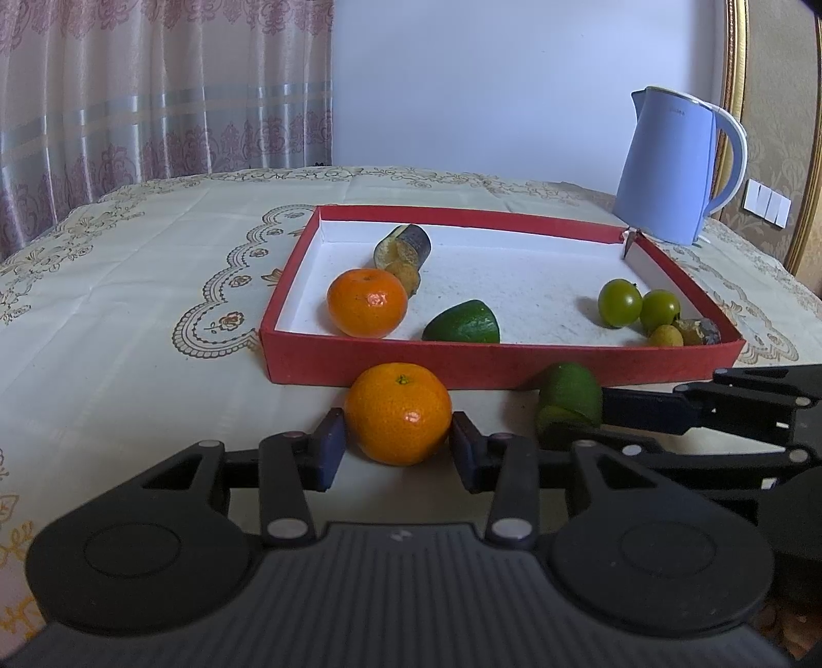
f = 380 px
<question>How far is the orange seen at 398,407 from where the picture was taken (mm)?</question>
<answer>Approx. 131 mm</answer>
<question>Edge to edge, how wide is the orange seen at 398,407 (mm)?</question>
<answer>Approx. 37 mm</answer>
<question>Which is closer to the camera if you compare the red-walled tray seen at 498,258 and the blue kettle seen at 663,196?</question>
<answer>The red-walled tray</answer>
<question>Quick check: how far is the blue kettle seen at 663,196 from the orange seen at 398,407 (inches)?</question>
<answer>Approx. 20.8 in</answer>
